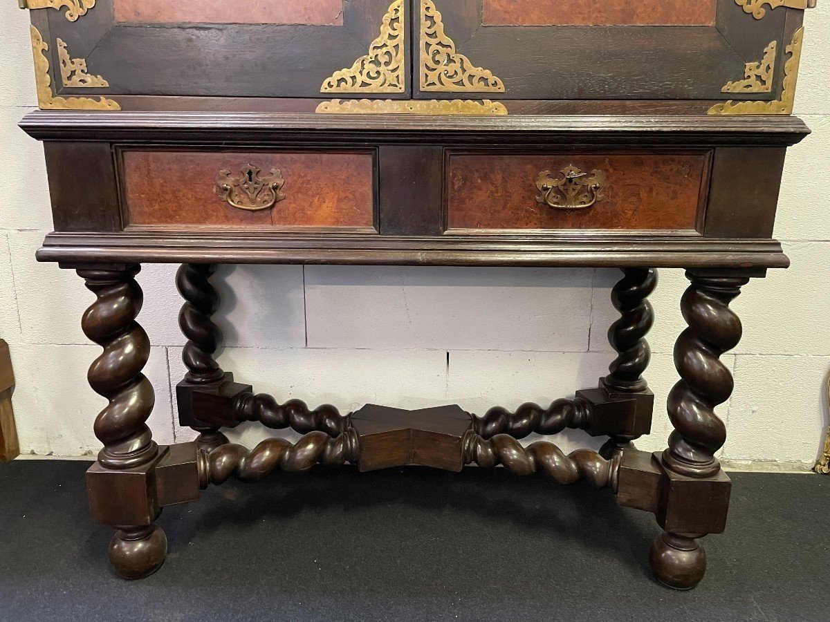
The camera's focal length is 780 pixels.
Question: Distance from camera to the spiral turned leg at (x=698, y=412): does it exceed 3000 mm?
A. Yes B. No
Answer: B

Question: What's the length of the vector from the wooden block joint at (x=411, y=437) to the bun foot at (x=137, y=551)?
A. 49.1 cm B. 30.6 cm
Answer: A

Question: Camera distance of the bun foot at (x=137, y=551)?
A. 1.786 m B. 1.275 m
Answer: B

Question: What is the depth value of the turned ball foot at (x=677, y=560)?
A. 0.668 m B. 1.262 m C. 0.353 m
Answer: B

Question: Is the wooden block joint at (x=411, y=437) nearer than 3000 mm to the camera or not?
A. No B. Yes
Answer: B

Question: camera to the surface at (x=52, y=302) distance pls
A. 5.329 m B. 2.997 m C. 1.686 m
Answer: C

